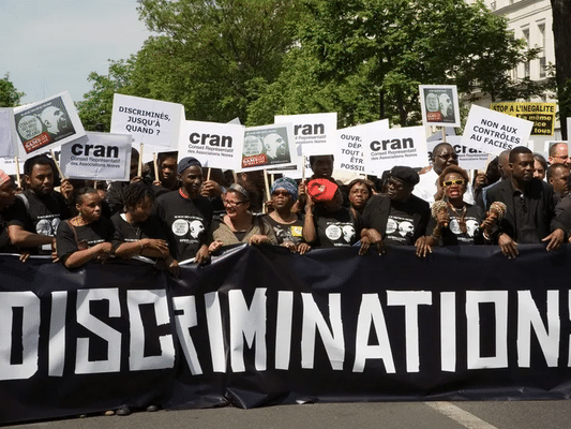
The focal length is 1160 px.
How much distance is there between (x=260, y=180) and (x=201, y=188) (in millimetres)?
1466

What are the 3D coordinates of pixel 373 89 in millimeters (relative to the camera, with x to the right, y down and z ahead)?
(2567, -3647, 33961)

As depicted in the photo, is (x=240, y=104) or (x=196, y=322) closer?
(x=196, y=322)

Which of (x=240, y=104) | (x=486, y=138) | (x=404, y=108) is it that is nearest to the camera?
(x=486, y=138)

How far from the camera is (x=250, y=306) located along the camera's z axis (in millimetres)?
8407

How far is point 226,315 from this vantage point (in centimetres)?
842

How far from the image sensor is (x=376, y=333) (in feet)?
27.9

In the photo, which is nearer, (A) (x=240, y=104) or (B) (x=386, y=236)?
(B) (x=386, y=236)

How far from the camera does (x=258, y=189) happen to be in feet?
37.3

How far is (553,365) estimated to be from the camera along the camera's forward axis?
8.62 metres

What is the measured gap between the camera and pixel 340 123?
3953 centimetres

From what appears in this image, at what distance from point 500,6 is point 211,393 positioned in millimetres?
56244

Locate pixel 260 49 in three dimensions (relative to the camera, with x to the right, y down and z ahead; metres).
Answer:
(-1.20, -7.99, 56.47)

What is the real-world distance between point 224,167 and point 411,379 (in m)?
4.03

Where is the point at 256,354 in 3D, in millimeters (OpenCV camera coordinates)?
(-208, 1007, 8376)

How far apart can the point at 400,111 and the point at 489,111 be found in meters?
21.4

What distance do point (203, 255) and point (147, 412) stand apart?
1.17 meters

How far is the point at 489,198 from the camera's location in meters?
9.46

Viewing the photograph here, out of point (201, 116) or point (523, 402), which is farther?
point (201, 116)

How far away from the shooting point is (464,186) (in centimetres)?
889

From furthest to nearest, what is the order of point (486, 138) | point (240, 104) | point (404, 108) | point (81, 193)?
1. point (240, 104)
2. point (404, 108)
3. point (486, 138)
4. point (81, 193)

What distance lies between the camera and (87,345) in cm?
818

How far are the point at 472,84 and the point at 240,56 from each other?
24002 mm
